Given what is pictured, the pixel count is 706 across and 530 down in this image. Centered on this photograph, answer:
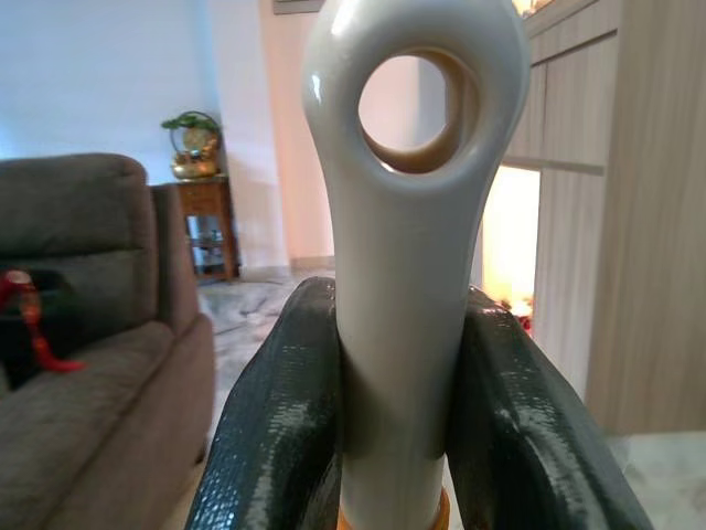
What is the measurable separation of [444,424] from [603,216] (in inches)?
47.74

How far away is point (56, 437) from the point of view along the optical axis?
0.794 m

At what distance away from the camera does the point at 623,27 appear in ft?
3.280

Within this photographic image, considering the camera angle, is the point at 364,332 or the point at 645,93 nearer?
the point at 364,332

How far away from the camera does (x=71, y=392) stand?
0.815 metres

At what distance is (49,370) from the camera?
84.2 centimetres

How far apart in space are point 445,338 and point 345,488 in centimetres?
3.7

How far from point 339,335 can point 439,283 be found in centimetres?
1.8

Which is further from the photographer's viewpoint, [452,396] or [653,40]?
[653,40]

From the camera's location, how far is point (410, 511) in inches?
3.39

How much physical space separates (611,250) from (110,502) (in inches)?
48.58

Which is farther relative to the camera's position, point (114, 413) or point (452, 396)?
point (114, 413)

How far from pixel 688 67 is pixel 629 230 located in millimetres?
381

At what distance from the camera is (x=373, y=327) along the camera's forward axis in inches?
2.59

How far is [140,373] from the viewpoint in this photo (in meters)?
0.880

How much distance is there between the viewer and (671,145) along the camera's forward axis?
3.512 feet

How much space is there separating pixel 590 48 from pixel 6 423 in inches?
59.29

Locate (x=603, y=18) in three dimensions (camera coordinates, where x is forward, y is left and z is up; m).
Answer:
(1.062, -0.583, 0.574)

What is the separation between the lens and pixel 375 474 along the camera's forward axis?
0.078m

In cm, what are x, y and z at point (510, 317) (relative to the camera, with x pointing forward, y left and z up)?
(8.3, -2.8, -1.0)

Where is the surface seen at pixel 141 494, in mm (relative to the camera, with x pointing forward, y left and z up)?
(860, 416, -449)
